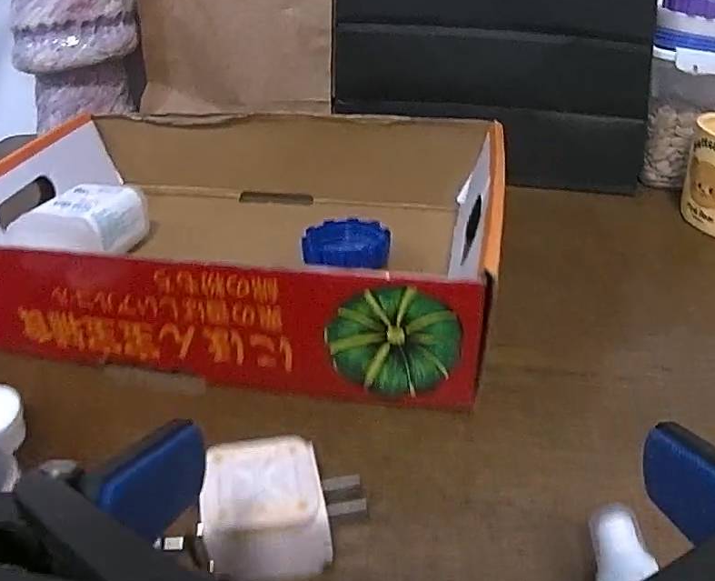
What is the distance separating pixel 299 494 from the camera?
0.224 m

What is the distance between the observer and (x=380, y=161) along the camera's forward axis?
0.489m

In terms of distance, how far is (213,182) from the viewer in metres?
0.527

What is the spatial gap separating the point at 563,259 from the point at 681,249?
0.310 feet

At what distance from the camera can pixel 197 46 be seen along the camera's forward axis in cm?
59.6

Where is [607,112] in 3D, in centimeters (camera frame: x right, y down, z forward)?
(19.8, -14.2, 50.0)

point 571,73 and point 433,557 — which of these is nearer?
point 433,557

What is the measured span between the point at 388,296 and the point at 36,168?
1.034 ft

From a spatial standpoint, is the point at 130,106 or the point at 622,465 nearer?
the point at 622,465

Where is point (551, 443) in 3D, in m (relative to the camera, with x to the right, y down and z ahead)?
(0.085, 0.068, 0.285)

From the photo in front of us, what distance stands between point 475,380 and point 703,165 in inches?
11.29

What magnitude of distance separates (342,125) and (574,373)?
254 mm

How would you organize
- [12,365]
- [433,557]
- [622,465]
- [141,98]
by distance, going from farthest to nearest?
[141,98] → [12,365] → [622,465] → [433,557]

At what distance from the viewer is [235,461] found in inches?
9.34

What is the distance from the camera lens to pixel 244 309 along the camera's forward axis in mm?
296

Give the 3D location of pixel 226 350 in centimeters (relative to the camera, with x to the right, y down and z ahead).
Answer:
(-6.1, 2.8, 31.2)

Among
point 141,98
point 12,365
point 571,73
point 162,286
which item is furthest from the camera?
point 141,98

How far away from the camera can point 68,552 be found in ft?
0.231

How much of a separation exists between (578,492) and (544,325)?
126 mm

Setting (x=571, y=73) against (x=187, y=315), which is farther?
(x=571, y=73)

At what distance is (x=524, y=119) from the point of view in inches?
20.46

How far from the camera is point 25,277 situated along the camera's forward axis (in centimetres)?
31.5

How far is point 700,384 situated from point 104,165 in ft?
1.528
